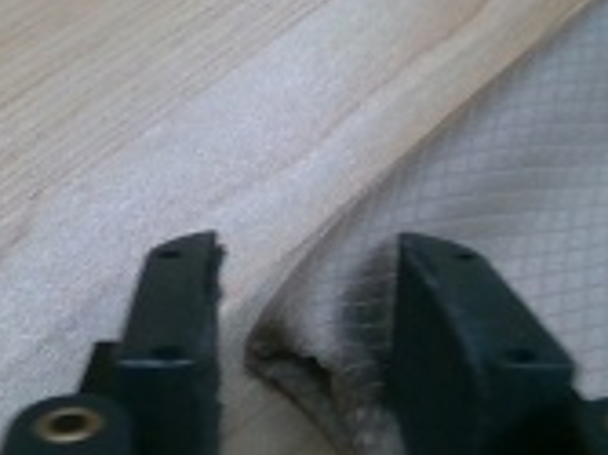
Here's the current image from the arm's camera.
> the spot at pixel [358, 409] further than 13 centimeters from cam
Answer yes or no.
No
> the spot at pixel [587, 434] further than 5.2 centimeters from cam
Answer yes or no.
Yes
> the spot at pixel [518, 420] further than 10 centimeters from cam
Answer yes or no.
No
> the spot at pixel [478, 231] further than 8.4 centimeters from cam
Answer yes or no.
Yes
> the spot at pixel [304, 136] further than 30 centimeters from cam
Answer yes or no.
No
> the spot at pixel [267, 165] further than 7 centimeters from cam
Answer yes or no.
Yes
